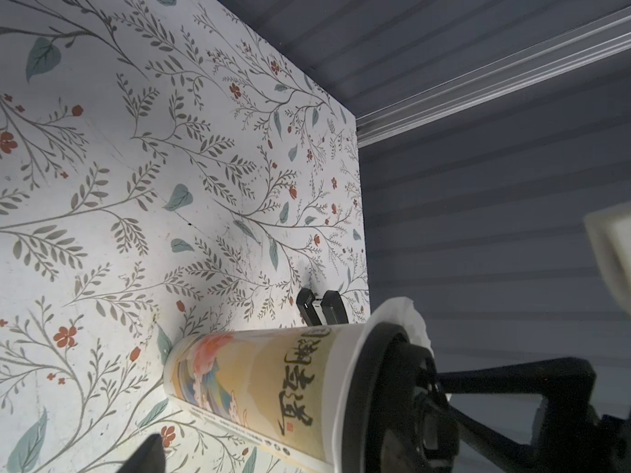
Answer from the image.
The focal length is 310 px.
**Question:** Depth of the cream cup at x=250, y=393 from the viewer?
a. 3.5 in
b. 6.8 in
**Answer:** b

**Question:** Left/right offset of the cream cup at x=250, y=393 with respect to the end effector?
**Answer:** left: 0.4 in

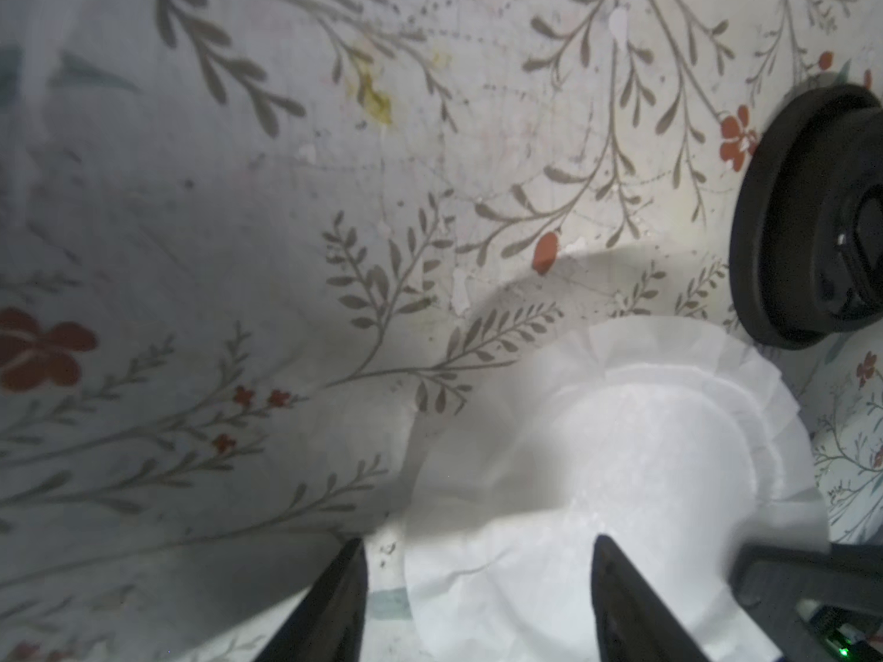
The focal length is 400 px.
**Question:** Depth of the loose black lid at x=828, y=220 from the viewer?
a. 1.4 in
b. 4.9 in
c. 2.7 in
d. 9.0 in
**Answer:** b

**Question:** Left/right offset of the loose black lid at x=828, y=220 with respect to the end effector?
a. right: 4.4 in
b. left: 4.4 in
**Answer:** a

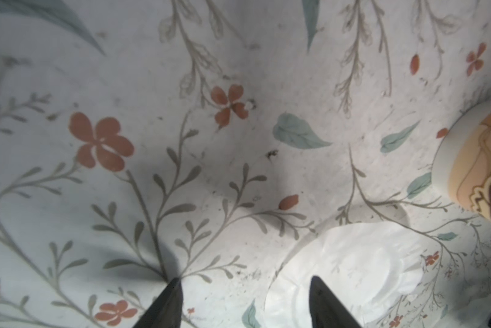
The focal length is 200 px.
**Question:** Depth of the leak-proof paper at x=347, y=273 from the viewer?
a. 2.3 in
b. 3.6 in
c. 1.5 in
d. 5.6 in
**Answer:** d

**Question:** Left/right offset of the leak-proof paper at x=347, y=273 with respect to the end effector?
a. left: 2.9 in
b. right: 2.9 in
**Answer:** b

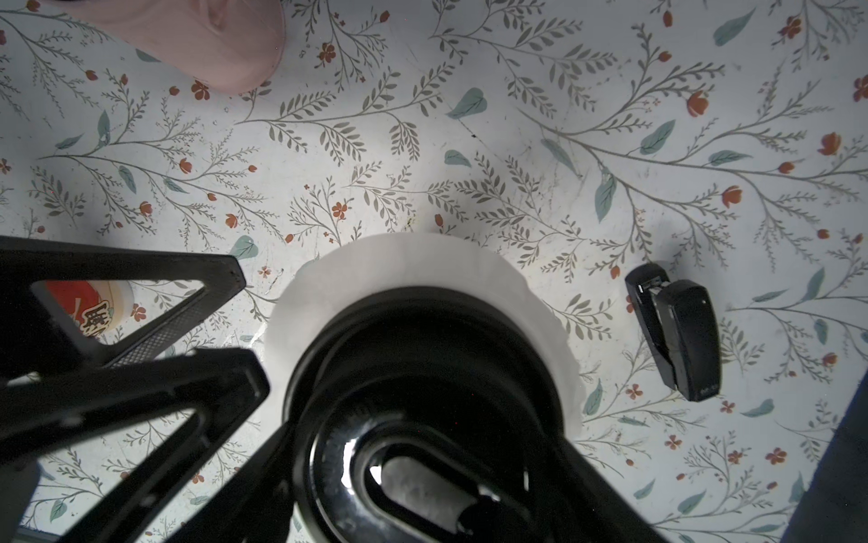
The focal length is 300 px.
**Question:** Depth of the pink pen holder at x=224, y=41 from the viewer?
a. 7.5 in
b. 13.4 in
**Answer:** a

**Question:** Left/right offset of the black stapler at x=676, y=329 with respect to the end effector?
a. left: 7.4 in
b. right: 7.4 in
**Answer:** b

